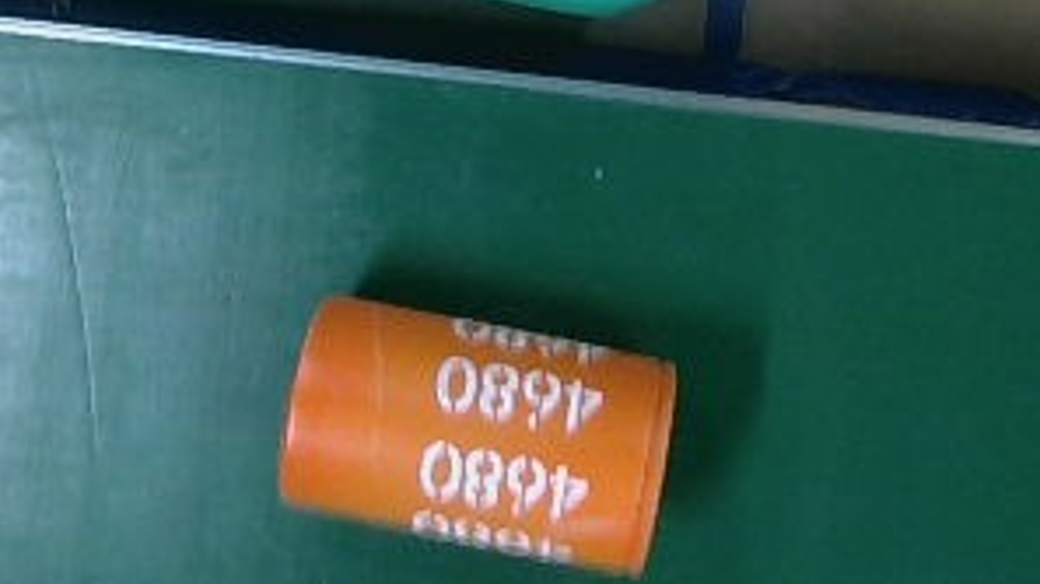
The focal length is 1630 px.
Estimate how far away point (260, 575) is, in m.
0.387
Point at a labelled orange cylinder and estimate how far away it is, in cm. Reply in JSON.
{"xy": [453, 428], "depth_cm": 35.0}
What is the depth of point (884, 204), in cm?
37.0
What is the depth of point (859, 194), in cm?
37.0
